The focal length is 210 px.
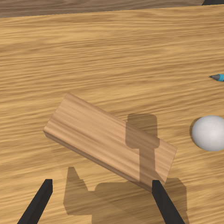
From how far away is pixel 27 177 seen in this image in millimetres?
217

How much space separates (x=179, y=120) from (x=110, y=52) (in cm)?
13.6

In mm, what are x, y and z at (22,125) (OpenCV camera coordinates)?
(-105, 16, 238)

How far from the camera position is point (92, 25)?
31.3 centimetres

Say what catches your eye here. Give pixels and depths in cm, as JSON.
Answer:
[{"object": "ball", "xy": [212, 133], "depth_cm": 22.7}, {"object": "block", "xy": [110, 142], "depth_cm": 21.6}]

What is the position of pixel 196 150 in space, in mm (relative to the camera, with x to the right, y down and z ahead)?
(105, 48, 258)

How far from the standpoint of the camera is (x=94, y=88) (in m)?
0.271

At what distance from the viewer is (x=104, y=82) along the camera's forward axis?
0.277 m

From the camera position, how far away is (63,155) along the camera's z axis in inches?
9.12

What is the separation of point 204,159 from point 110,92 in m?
0.144

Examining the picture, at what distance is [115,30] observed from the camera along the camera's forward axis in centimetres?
31.5

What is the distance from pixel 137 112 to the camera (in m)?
0.267

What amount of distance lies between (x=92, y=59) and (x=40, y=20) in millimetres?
102

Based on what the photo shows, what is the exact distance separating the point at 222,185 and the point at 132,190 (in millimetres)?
109

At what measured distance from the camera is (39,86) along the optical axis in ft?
0.853
